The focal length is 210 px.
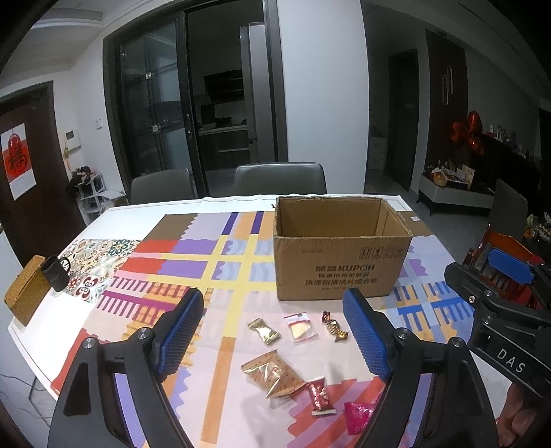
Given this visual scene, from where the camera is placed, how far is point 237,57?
247.5cm

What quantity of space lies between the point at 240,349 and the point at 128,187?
6.642ft

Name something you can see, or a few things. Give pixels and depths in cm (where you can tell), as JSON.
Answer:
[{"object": "gold-orange pouch", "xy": [272, 374], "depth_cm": 24.4}, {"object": "clear packet", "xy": [301, 327]}, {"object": "open cardboard box", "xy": [340, 255], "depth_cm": 31.9}, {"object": "patterned worktop", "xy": [241, 241], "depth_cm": 56.9}, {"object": "red packet", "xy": [318, 396], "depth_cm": 22.4}, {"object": "gold candy", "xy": [263, 332], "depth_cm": 33.4}]

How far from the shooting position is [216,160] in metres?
3.350

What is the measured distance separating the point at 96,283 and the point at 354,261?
26.04 inches

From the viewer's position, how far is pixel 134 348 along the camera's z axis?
62 mm

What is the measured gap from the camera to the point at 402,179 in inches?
105.31

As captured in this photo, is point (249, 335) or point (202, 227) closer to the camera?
point (249, 335)

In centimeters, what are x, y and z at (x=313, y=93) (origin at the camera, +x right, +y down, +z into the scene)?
(27.0, -93.5, 117.0)

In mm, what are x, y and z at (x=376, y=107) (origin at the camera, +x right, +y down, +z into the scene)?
(1757, -2154, 2798)

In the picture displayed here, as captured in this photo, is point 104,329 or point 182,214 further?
point 182,214

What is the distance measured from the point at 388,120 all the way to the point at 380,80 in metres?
0.756

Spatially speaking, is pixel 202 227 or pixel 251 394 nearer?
pixel 251 394

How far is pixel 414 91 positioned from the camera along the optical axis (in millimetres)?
1820

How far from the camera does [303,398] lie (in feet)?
0.778

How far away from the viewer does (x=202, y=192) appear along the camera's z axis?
1748mm

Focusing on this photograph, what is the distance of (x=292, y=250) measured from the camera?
1.050 ft

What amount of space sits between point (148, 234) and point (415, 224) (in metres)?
0.891
